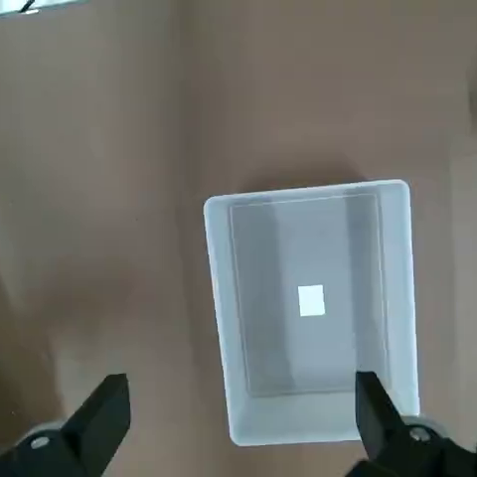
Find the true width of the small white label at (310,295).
~3.5 cm.
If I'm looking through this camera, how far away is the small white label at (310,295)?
~56.4 cm.
